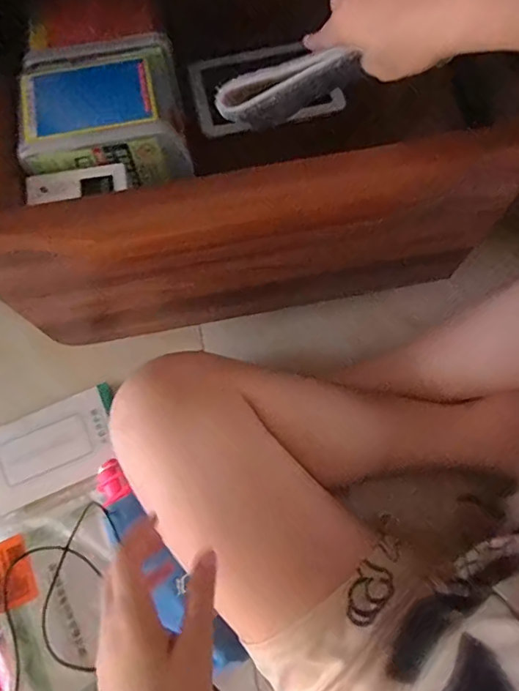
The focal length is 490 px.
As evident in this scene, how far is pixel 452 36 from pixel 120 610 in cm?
40.2

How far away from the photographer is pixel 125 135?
0.456 metres

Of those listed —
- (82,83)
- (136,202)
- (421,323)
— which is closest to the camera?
(136,202)

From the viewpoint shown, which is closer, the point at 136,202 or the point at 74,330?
the point at 136,202

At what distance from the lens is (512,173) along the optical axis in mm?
424

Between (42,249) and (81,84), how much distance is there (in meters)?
0.213

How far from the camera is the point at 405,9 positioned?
0.318m

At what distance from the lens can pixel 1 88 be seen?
0.504m

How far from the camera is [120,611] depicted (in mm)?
284

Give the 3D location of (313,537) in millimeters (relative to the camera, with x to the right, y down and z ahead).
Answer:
(46, 165, 421)

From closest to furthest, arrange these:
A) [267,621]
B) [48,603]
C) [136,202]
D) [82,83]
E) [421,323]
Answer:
1. [136,202]
2. [267,621]
3. [82,83]
4. [48,603]
5. [421,323]

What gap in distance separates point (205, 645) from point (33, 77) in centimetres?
51.1

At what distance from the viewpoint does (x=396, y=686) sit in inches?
15.77

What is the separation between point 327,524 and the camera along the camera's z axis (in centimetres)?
43.3

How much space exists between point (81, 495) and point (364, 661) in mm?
356

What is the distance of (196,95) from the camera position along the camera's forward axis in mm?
611

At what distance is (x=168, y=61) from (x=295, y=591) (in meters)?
0.524

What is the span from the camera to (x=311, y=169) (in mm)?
358

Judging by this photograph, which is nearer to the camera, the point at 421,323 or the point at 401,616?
the point at 401,616

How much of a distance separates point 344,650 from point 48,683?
30.8 cm

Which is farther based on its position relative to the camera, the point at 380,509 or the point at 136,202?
the point at 380,509

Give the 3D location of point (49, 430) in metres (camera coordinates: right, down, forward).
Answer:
(-0.251, 0.101, 0.586)

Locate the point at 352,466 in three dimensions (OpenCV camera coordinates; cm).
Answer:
(9.3, 12.2, 49.3)
